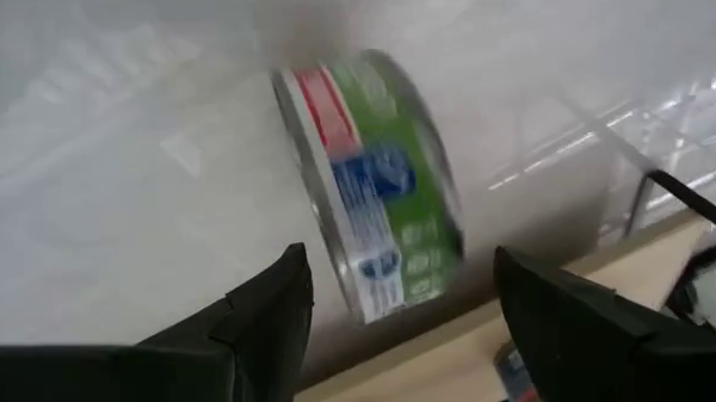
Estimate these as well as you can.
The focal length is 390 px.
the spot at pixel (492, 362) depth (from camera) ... 268 mm
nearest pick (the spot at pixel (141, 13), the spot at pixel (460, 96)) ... the spot at pixel (141, 13)
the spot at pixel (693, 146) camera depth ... 248 mm
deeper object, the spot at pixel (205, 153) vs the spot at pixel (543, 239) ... the spot at pixel (543, 239)
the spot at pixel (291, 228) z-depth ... 193 mm
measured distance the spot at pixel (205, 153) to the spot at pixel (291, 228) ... 58 mm
